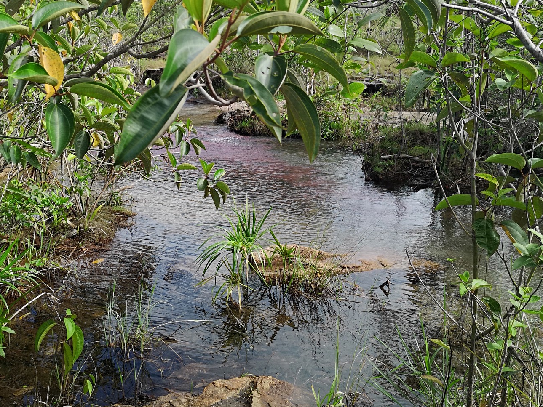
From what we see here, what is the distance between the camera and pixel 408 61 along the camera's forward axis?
51.8 inches

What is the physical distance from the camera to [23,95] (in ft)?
9.69

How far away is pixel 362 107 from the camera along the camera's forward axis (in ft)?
36.7

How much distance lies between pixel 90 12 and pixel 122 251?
2.22 m

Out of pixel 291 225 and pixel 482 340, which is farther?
pixel 291 225

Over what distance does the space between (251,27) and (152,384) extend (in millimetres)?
2212

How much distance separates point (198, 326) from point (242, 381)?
70 centimetres

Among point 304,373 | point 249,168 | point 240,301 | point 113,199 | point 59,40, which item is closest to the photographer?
point 59,40

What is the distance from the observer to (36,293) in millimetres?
3146

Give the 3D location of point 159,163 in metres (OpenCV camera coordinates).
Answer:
(-1.47, -0.53, 6.32)

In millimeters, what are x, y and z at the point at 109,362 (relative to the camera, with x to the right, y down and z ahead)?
(-859, 844, 2593)

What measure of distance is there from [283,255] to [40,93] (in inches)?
75.9

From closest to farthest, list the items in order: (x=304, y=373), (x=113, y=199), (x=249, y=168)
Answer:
(x=304, y=373) → (x=113, y=199) → (x=249, y=168)

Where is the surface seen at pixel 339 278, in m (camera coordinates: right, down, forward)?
(0.51, 0.56, 3.68)

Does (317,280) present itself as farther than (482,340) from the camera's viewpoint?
Yes

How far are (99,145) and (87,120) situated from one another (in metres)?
0.30

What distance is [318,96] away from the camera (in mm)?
9294

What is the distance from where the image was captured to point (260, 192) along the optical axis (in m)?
5.94

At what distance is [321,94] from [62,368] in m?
7.42

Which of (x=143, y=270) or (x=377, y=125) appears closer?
(x=143, y=270)

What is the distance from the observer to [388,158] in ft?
22.7

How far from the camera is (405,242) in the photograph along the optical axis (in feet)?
15.0

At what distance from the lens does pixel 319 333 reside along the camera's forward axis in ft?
9.91
